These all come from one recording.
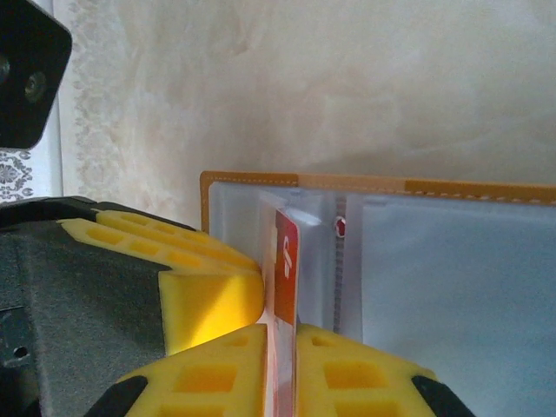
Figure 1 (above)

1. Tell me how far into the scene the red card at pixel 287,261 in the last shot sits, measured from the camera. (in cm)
9.4
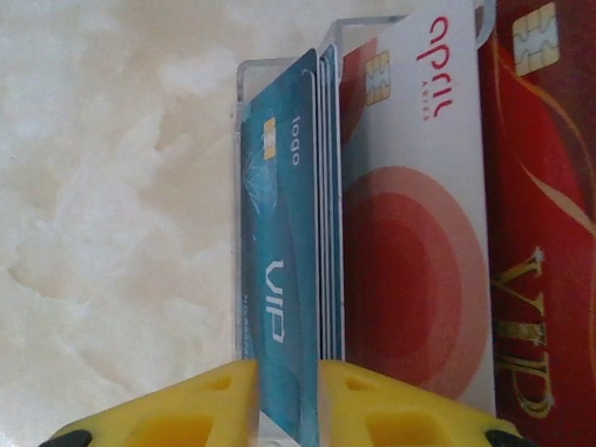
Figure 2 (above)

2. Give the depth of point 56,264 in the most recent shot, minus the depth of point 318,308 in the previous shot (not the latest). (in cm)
4.8
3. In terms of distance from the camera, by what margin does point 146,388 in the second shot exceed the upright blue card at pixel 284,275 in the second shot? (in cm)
3.6
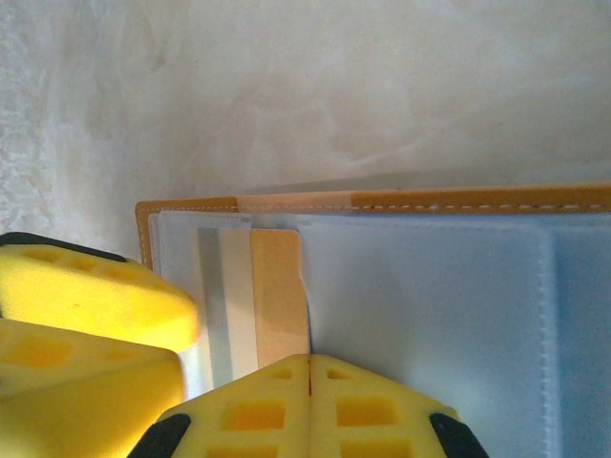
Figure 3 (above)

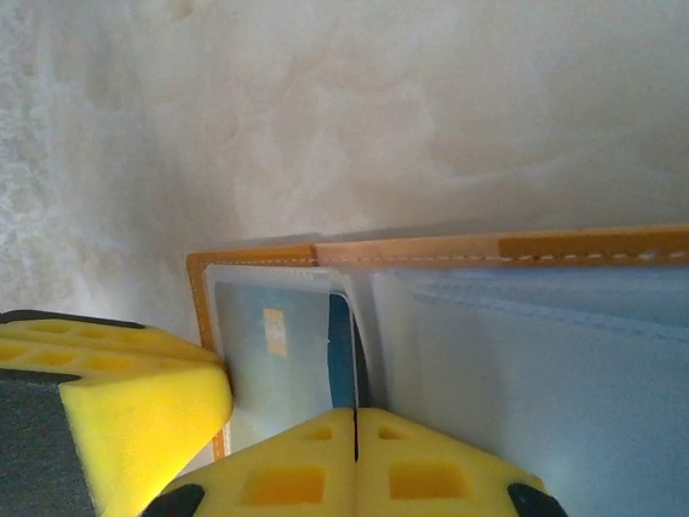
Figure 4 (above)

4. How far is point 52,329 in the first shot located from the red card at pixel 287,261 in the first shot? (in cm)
6.2
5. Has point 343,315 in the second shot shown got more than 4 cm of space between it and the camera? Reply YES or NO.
YES
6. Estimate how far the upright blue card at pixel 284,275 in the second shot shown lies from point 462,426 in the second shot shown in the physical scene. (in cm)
5.6
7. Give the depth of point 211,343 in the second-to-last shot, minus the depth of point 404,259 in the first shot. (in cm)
3.9
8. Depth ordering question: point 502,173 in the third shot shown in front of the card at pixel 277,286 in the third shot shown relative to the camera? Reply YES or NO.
YES
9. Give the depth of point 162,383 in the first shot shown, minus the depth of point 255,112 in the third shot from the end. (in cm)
-7.1
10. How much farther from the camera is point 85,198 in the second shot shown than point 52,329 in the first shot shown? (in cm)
6.7
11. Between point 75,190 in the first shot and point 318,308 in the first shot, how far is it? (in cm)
45.5
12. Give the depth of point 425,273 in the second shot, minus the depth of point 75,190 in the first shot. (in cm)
-36.2
